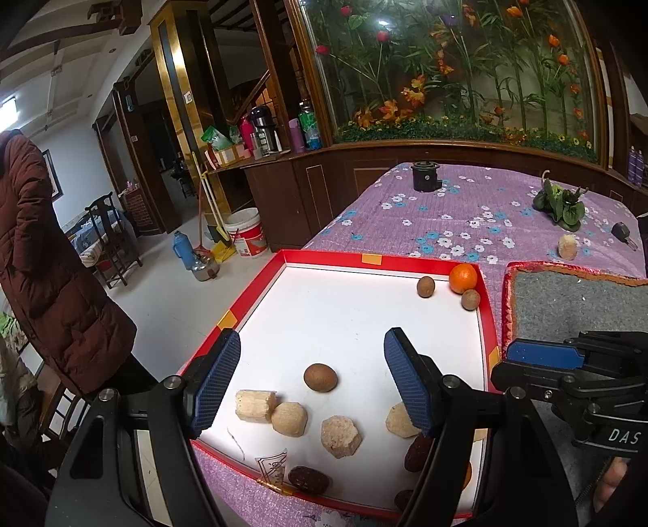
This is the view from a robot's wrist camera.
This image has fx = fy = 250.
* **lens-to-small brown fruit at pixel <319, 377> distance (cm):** 18.0
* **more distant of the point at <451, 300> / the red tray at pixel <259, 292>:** red tray at pixel <259, 292>
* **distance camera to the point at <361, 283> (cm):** 29.7
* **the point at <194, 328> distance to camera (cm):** 146.2
